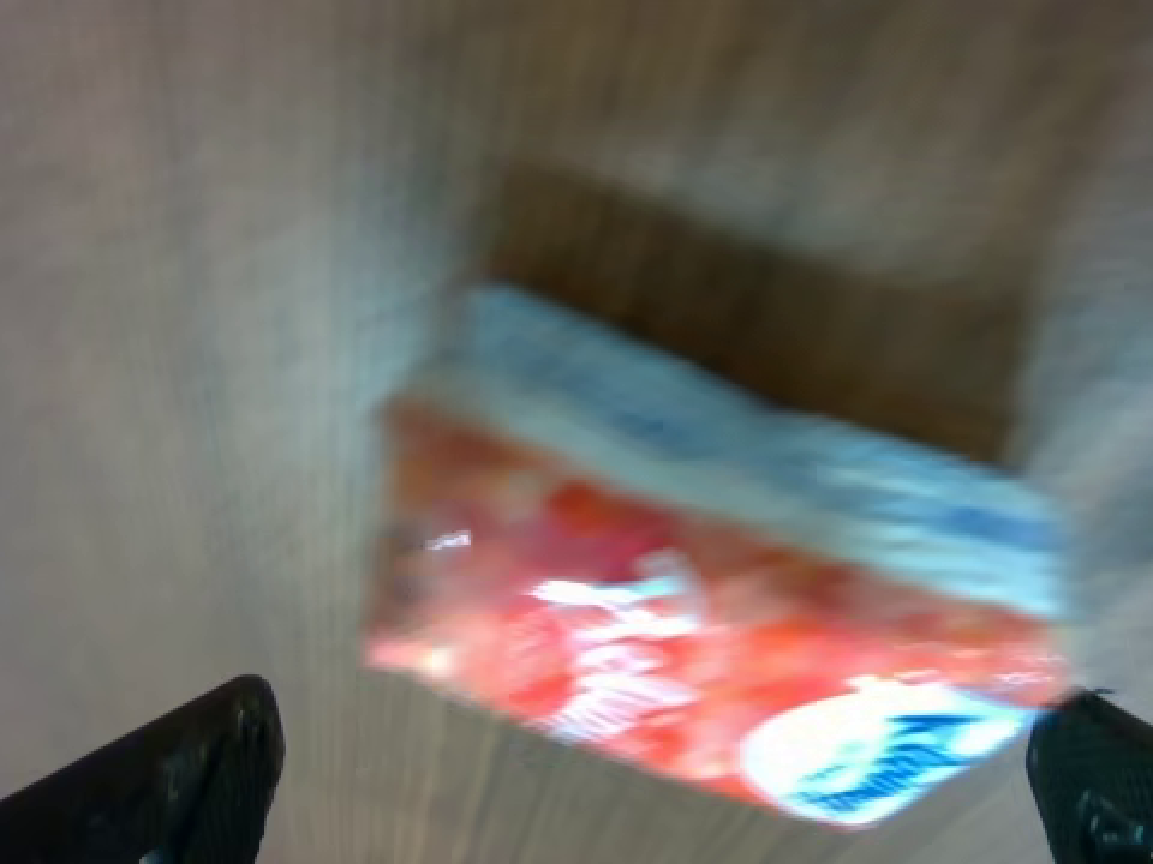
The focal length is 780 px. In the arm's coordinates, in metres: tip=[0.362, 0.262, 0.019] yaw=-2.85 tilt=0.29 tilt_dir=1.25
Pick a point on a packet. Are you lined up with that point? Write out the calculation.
Packet: at (714, 579)
Spot straight below the gripper: (654, 715)
Gap right in the picture ≈ 0.006 m
Gap up in the picture ≈ 0.031 m
Picture right, in the arm's axes = (cos(yaw), sin(yaw)) = (cos(-2.85), sin(-2.85)) = (-0.958, -0.287)
Picture up, in the arm's axes = (-sin(yaw), cos(yaw)) = (0.287, -0.958)
Move = gap right × picture right + gap up × picture up = 0.006 × (-0.958, -0.287) + 0.031 × (0.287, -0.958) = (0.003, -0.031) m
Target = tip + move = (0.362, 0.262) + (0.003, -0.031) = (0.365, 0.231) m
Length of the move = √(0.003² + (-0.031)²) = 0.031 m
Lined up (within 0.02 m)? 0.031 ≥ 0.02, so no
